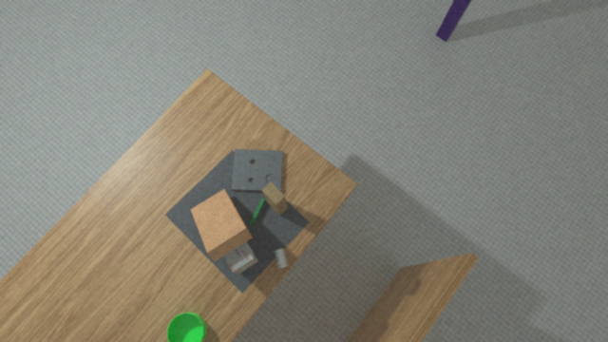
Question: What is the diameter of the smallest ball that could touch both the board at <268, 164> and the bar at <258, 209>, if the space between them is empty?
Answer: roughly 23 mm

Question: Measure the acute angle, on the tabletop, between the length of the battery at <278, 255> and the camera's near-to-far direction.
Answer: roughly 16°

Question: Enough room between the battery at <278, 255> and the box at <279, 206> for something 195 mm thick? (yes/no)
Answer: no

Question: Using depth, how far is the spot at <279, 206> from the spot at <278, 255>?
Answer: roughly 143 mm

